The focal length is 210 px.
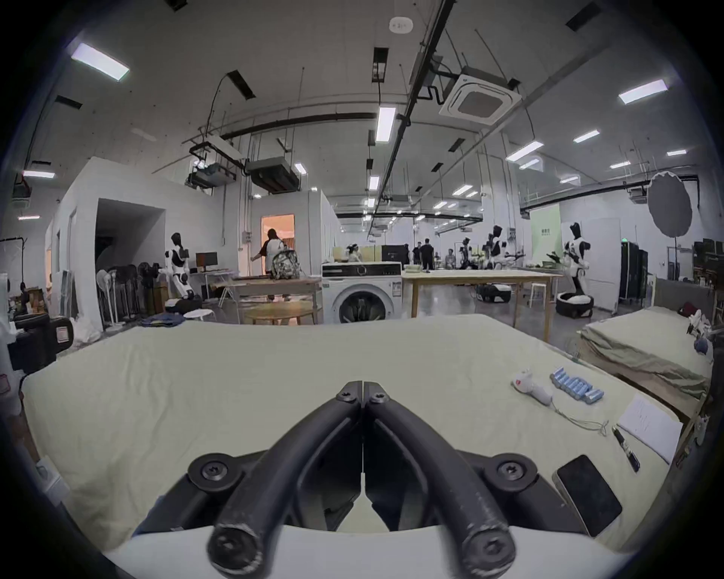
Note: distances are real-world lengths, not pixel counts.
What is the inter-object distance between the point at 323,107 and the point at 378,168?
5154 mm

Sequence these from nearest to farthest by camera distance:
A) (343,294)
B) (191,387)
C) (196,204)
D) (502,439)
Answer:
1. (502,439)
2. (191,387)
3. (343,294)
4. (196,204)

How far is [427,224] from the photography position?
804.7cm

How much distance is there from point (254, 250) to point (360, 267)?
595.5 cm

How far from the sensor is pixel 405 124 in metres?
3.40

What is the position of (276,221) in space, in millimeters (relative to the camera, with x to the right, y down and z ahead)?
(-2795, -2231, 6440)

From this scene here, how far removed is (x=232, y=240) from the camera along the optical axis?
544.0 cm

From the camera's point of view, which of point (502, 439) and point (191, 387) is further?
point (191, 387)

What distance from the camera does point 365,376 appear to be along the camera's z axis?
0.56 metres

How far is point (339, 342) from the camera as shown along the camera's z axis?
81.0cm

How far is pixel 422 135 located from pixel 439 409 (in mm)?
8058

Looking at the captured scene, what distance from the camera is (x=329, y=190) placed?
8486 millimetres

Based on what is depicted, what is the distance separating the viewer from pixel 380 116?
2.96 metres

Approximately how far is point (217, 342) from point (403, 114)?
492.3cm

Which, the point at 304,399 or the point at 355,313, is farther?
the point at 355,313

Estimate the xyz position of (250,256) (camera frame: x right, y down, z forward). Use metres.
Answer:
(-3.549, -1.066, 6.193)

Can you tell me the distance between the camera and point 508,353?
596 mm

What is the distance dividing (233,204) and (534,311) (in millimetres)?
7787

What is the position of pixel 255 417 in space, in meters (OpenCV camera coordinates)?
(-0.228, 0.274, 0.371)

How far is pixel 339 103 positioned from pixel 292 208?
3606 mm

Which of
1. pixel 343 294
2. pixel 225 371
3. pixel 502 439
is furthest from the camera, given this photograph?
pixel 343 294

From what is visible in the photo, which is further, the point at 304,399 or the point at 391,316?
the point at 391,316

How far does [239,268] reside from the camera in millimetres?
5599
